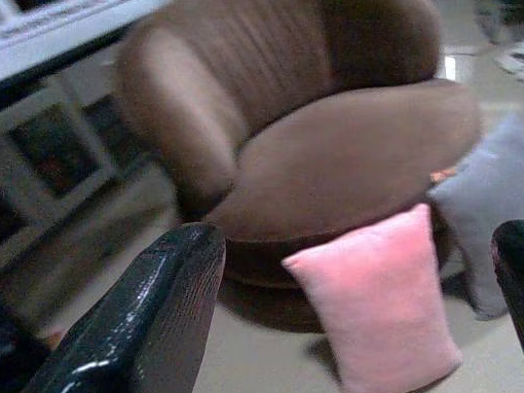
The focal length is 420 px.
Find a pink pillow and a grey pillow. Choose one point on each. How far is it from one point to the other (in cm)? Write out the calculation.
Pink pillow: pixel (370, 283), depth ≈ 70.9 cm
Grey pillow: pixel (491, 190), depth ≈ 78.6 cm
Gap in the image plane ≈ 28.2 cm
Depth gap = 78.6 - 70.9 = 7.7 cm
Total distance = √(gap in the image plane² + depth gap²) = √(28.2² + 7.7²) = 29.2 cm
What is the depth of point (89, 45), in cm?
93.6
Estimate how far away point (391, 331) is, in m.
0.729
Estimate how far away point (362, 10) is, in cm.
109.3
